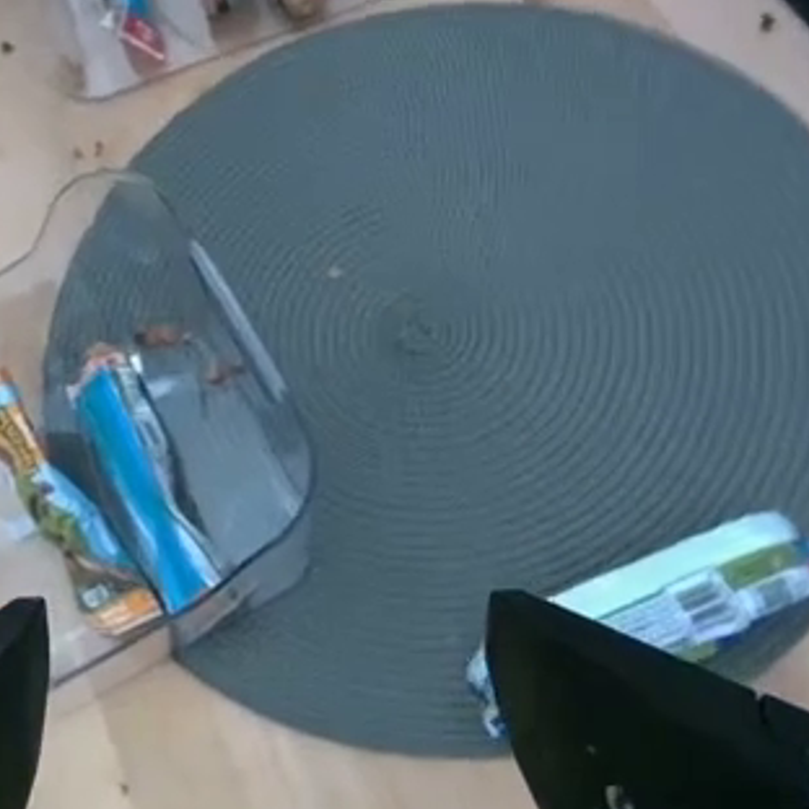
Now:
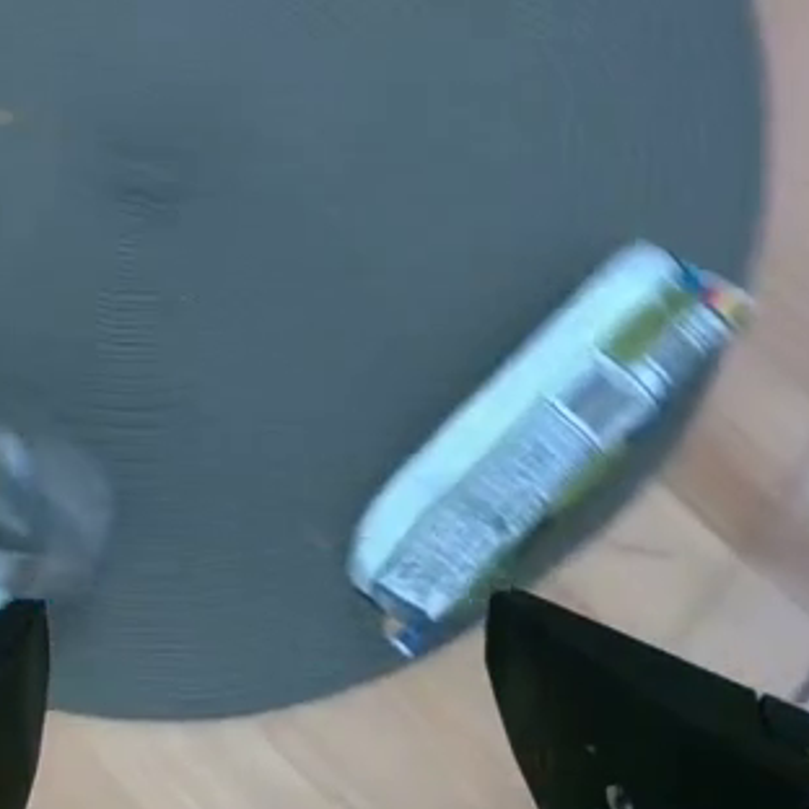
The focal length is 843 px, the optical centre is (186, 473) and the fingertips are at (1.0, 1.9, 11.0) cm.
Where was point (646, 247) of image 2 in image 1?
[780, 518]
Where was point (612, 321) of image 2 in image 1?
[736, 556]
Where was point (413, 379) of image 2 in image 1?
[570, 550]
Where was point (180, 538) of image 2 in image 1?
[352, 598]
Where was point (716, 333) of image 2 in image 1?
out of view
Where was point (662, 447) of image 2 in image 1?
[750, 670]
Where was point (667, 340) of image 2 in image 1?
[774, 584]
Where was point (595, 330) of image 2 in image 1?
[720, 558]
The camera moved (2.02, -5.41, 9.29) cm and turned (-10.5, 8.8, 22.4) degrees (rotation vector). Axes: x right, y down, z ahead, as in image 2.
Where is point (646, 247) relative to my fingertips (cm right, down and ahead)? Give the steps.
Match in image 1: (780, 518)
Lens distortion: small
Corrected for the turn = (780, 518) rotated by (10.5, -8.8, -22.4) degrees = (566, 176)
Parallax in x = 566 − 646 = -80 px
Pixels from centre = 566 − 186 = 380 px
Depth = (focal length × move right − pixels from centre × move ahead) / parallax = (843 × 2.02 − 380 × 9.29) / (-80) = (1702.86 − 3530.2) / (-80) = -1827.34 / (-80) = 22.8 cm
Right of the camera ≈ 12.6 cm
Down from the camera ≈ -6.2 cm
From the fingertips = (right, down, depth) − fingertips = (12.6, -6.2, 22.8) − (1.0, 1.9, 11.0) = (11.6, -8.1, 11.8) cm
Between the fingers? no
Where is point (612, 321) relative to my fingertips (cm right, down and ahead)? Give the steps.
Match in image 1: (736, 556)
Lens distortion: small
Corrected for the turn = (736, 556) rotated by (10.5, -8.8, -22.4) degrees = (540, 225)
Parallax in y = 225 − 321 = -96 px
Pixels from centre = 225 − 473 = -248 px
Depth = (focal length × move down − pixels from centre × move ahead) / parallax = (843 × (-5.41) − (-248) × 9.29) / (-96) = (-4560.63 − (-2303.92)) / (-96) = -2256.71 / (-96) = 23.5 cm
Right of the camera = (x − centre x) × depth / focal length = (612 − 186) × 23.5 / 843 = 11.9 cm
Down from the camera = (y − centre y) × depth / focal length = (321 − 473) × 23.5 / 843 = -4.2 cm
From the fingertips = (right, down, depth) − fingertips = (11.9, -4.2, 23.5) − (1.0, 1.9, 11.0) = (10.9, -6.1, 12.5) cm
Between the fingers? no
